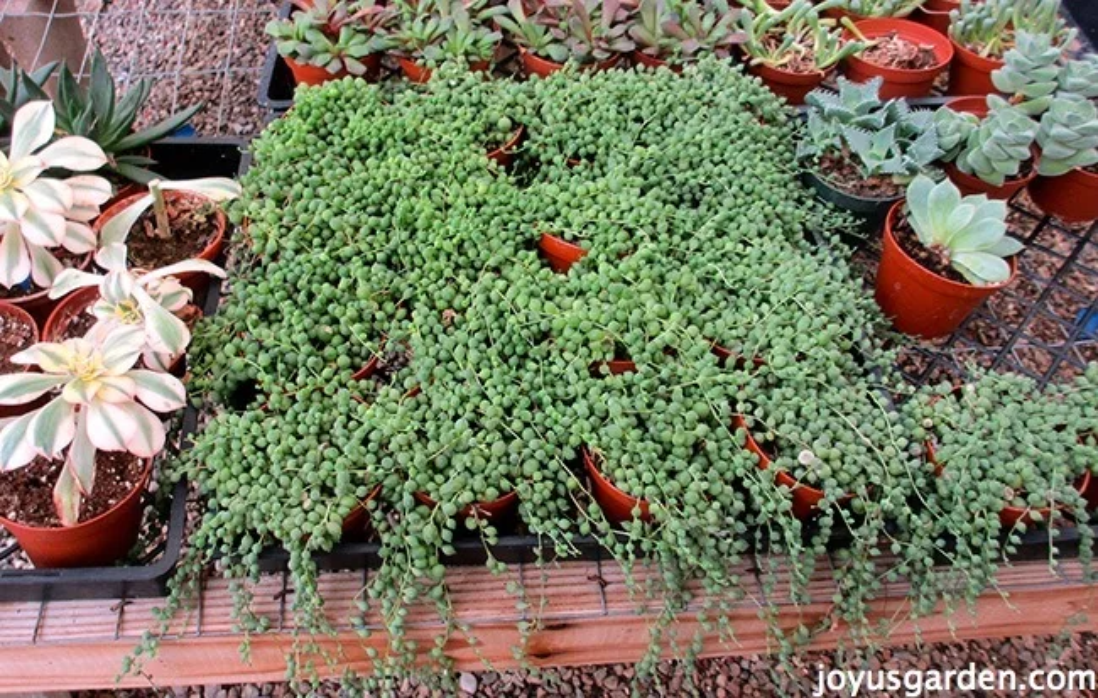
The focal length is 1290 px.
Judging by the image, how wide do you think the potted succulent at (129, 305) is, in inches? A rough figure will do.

4 inches.

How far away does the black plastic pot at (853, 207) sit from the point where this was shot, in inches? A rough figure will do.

42 inches.

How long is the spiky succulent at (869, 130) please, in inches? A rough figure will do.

5 inches.

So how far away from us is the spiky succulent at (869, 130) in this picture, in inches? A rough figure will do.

43 inches.

